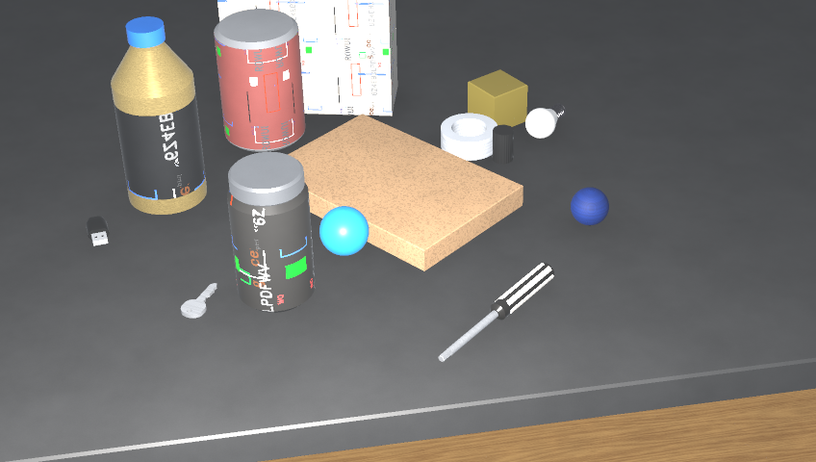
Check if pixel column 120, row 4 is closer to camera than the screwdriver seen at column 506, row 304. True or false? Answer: False.
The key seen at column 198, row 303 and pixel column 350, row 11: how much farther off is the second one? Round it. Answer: 7 inches.
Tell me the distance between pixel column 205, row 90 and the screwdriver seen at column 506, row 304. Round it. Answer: 18 inches.
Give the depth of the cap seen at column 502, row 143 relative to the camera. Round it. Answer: 48 inches.
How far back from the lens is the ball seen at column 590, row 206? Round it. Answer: 45 inches.
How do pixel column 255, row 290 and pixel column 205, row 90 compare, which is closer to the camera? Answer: Pixel column 255, row 290.
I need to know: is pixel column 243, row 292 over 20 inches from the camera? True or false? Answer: True.
